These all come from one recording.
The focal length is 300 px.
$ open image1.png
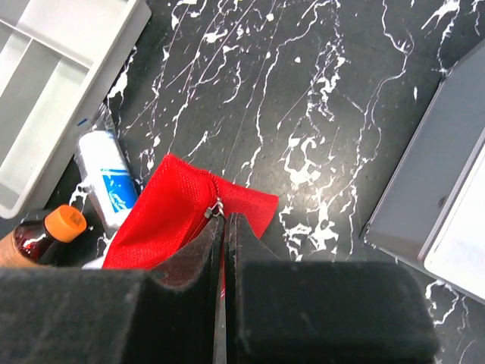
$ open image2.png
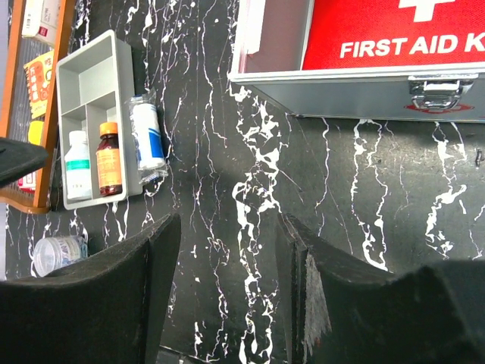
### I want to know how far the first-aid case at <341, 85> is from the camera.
Approx. 18.3 cm

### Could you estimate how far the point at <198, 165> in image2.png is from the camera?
Approx. 36.8 cm

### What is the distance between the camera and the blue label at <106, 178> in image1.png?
Approx. 24.6 cm

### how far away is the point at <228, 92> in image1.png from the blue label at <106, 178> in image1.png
Approx. 12.9 cm

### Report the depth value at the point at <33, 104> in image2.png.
Approx. 53.2 cm

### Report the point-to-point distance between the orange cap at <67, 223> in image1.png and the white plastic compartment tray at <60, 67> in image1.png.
Approx. 15.9 cm

